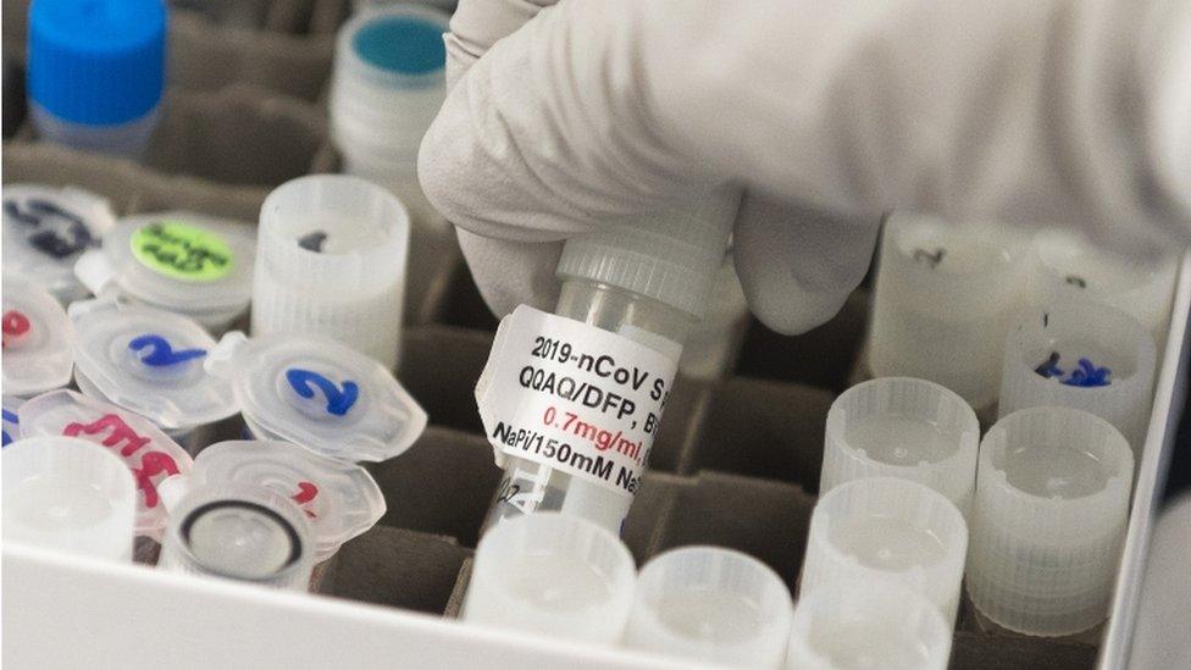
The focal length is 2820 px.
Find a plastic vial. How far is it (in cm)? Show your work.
Location: (636, 309)
Edge pixels: (541, 509), (719, 192)
Apparent size = √((719 - 541)² + (509 - 192)²) = 364 px
True size ≈ 2.7 cm
Distance from the camera = focal length · true size / apparent size = 2820 · 2.7 / 364 = 20.9 cm
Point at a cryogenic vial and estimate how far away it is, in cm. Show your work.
Location: (598, 361)
Edge pixels: (491, 525), (718, 190)
Apparent size = √((718 - 491)² + (525 - 190)²) = 405 px
True size ≈ 3.0 cm
Distance from the camera = focal length · true size / apparent size = 2820 · 3.0 / 405 = 20.9 cm
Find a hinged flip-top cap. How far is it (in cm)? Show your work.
Location: (317, 396)
Edge pixels: (210, 356), (420, 435)
Apparent size = √((420 - 210)² + (435 - 356)²) = 224 px
True size ≈ 1.8 cm
Distance from the camera = focal length · true size / apparent size = 2820 · 1.8 / 224 = 22.7 cm
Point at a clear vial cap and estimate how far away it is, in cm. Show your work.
Location: (1048, 520)
Edge pixels: (1034, 632), (1063, 408)
Apparent size = √((1063 - 1034)² + (632 - 408)²) = 226 px
True size ≈ 1.7 cm
Distance from the camera = focal length · true size / apparent size = 2820 · 1.7 / 226 = 21.2 cm
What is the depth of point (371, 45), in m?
0.260
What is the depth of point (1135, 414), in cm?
21.9
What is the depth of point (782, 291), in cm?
21.6
